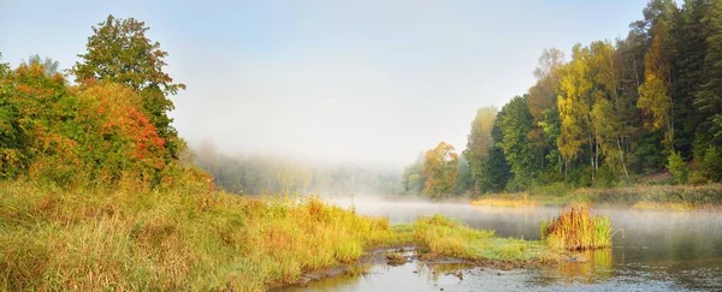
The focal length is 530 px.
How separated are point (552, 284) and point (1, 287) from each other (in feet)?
37.2

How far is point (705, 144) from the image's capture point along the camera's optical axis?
4553 centimetres

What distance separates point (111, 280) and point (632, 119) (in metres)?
59.8

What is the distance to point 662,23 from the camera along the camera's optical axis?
56094 millimetres

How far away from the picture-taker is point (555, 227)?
20.8 meters

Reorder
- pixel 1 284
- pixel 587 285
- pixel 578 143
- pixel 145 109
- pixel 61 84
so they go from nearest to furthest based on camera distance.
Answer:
pixel 1 284 < pixel 587 285 < pixel 61 84 < pixel 145 109 < pixel 578 143

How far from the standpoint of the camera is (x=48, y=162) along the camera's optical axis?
16.4 meters

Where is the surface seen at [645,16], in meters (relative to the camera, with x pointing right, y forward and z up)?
(35.55, 66.06, 16.24)

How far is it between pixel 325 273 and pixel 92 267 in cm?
721

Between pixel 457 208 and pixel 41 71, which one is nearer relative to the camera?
pixel 41 71

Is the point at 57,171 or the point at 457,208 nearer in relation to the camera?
the point at 57,171

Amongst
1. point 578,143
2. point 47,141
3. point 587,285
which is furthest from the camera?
point 578,143

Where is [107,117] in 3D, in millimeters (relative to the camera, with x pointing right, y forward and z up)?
(-10845, 22641, 1237)

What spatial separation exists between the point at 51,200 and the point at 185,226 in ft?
9.18

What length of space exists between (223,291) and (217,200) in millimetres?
6443

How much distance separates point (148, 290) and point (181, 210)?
4754mm

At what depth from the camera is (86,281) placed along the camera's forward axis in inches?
323

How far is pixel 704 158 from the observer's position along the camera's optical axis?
4212 centimetres

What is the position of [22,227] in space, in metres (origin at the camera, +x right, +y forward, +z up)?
(-6.17, 9.63, -1.49)

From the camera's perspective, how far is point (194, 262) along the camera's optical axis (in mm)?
10914

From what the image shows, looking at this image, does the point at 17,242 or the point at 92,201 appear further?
the point at 92,201

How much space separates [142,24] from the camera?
35531mm

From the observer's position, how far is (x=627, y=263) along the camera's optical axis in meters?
16.1
